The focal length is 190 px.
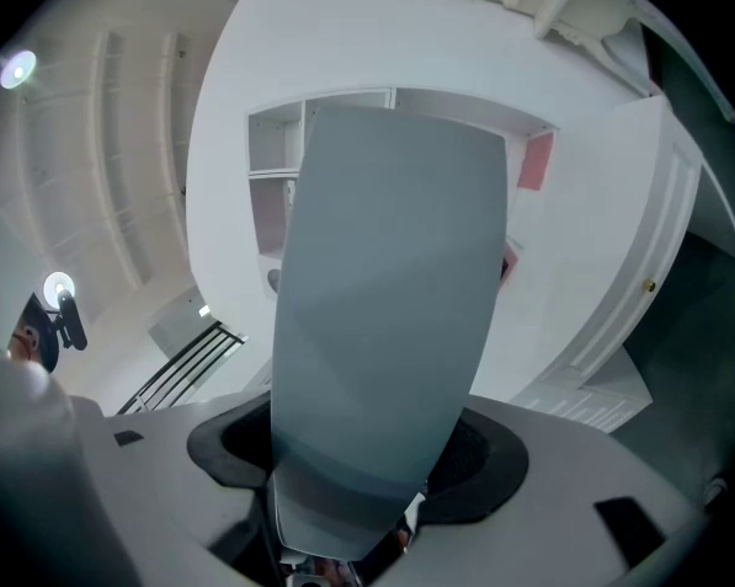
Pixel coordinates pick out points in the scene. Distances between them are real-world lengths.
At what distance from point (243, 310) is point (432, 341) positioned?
7.881 feet

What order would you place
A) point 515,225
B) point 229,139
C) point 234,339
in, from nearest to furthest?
point 515,225
point 229,139
point 234,339

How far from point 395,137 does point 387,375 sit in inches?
3.59

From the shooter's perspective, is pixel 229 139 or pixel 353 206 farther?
pixel 229 139

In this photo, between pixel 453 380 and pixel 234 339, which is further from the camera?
pixel 234 339

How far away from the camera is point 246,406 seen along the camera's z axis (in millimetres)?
67

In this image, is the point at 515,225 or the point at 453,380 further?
the point at 515,225

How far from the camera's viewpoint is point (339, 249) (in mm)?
64

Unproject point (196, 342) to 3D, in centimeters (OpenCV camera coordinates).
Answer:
(-279.9, 81.4, 231.8)

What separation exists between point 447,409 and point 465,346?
2.8 cm

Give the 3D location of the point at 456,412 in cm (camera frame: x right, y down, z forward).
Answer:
(3.8, 5.0, 6.7)

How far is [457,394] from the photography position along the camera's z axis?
6.6cm

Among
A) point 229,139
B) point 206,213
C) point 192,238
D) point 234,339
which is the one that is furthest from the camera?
point 234,339

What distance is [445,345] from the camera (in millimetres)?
65

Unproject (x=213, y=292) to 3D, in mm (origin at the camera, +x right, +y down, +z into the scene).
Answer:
(-2031, -19, 2021)

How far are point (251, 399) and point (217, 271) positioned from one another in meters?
2.32

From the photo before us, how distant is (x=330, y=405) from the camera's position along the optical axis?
0.07 m

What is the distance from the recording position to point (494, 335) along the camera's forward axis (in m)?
0.63

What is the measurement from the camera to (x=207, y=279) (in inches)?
75.53

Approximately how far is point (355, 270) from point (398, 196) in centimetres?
3.1

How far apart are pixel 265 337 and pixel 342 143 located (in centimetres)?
247.5

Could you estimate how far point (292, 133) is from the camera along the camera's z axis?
76.6 centimetres

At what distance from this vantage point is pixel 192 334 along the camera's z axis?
2.46 metres
